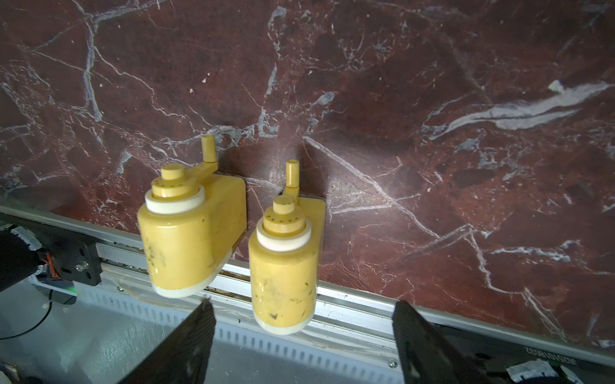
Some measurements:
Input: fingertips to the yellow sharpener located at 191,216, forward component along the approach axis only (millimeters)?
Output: About 53 millimeters.
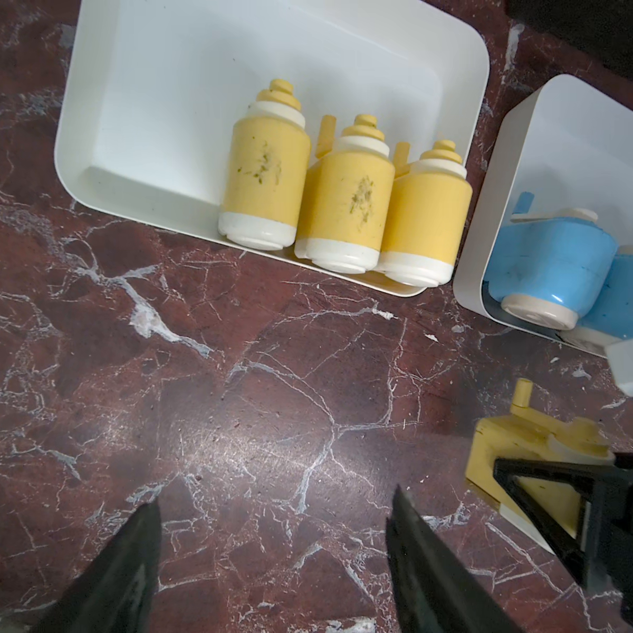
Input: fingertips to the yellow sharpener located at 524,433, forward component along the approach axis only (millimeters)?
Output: About 135 millimeters.
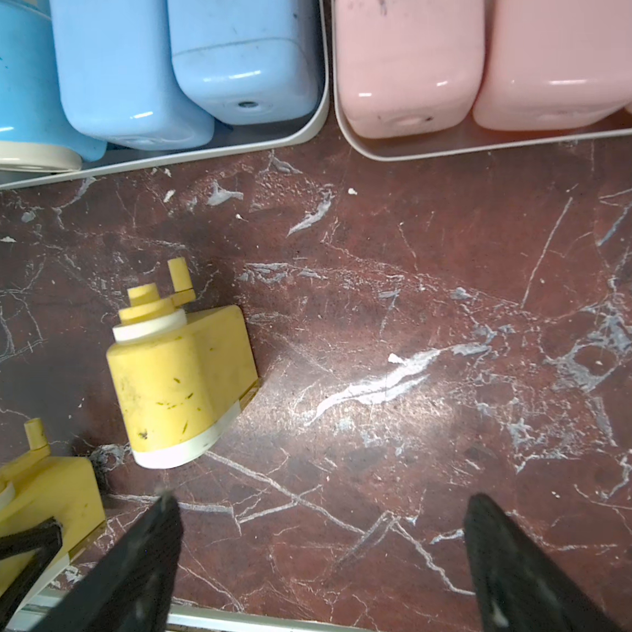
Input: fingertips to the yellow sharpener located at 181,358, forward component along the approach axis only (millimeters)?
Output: About 89 millimeters.
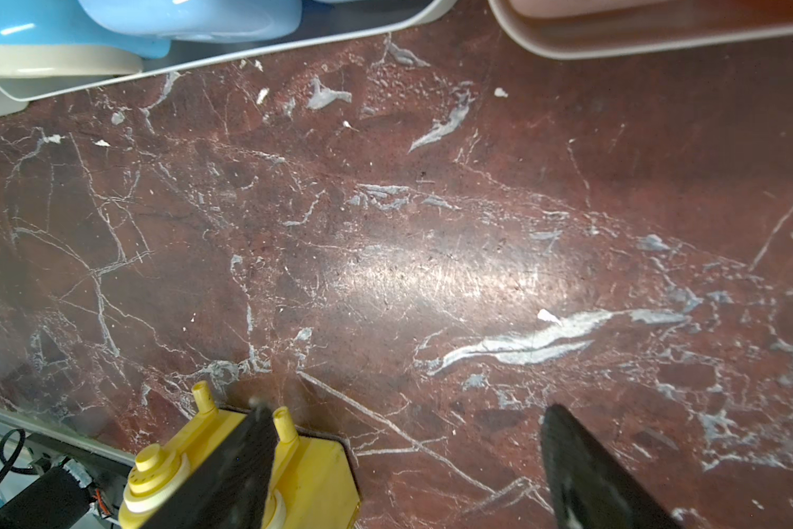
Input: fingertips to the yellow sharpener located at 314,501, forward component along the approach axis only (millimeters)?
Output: About 62 millimeters.
